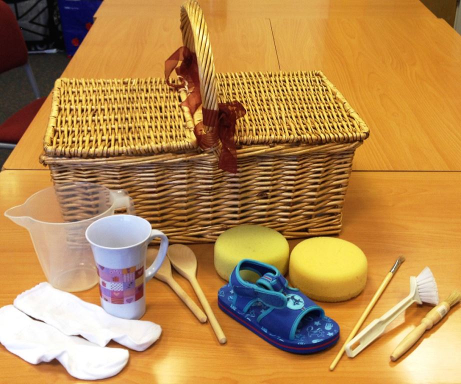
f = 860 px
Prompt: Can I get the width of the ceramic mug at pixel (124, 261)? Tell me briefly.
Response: Maybe 7.7 centimetres.

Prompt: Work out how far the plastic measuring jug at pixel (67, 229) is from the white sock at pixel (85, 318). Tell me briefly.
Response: I get 10.5 centimetres.

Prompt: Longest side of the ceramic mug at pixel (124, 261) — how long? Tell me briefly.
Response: Maybe 11.8 centimetres.

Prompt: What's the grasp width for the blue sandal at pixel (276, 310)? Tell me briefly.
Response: About 6.5 centimetres.

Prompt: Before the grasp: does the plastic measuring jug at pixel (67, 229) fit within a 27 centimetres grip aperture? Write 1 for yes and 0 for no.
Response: 1

